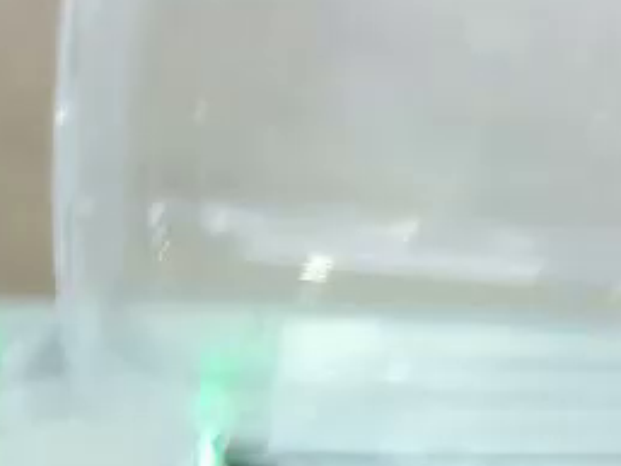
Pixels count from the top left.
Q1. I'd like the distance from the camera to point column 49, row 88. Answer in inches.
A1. 13.2 in

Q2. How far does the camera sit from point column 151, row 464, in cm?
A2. 42.6 cm

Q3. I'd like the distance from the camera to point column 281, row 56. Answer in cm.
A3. 34.7 cm

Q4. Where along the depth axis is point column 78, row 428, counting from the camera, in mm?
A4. 437 mm

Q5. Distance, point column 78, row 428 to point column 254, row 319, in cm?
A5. 12.2 cm

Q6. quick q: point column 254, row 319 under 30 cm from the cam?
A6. no

